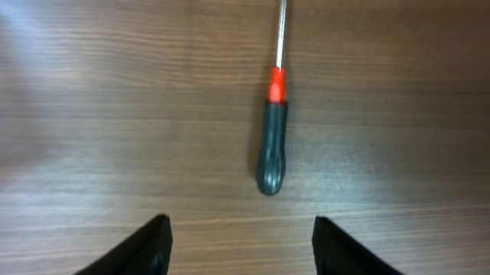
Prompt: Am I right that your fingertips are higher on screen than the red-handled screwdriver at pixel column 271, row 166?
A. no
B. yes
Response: A. no

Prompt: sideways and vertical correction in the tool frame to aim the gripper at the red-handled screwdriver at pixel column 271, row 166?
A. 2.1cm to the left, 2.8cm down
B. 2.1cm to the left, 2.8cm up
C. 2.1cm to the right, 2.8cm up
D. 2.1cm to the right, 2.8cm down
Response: D. 2.1cm to the right, 2.8cm down

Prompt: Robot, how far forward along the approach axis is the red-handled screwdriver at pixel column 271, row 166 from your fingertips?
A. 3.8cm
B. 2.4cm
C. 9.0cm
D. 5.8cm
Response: C. 9.0cm

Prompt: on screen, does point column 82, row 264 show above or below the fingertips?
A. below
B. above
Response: A. below

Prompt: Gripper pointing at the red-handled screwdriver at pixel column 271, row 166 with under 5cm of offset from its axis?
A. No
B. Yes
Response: B. Yes

